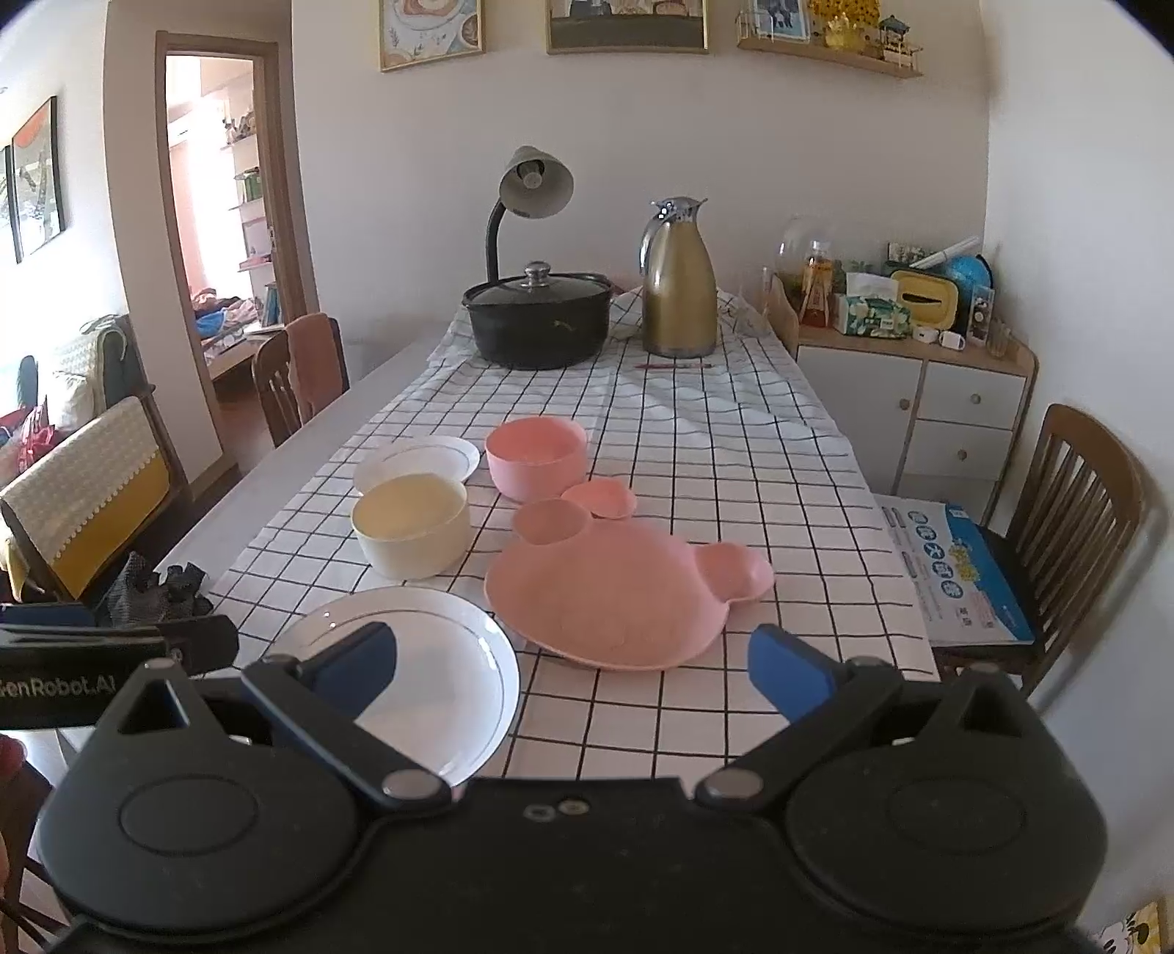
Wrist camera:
### Ignoring horizontal offset, is the pink divided plate @ [609, 594] down or up from the black pot @ [536, 319] in the frame?
down

### The black pot @ [536, 319] is where the pink divided plate @ [609, 594] needs to go. Does it have to move closer to the camera or farther from the camera?
farther

### Given a 40 cm finger opening, is the pink divided plate @ [609, 594] too wide? (yes/no)
No

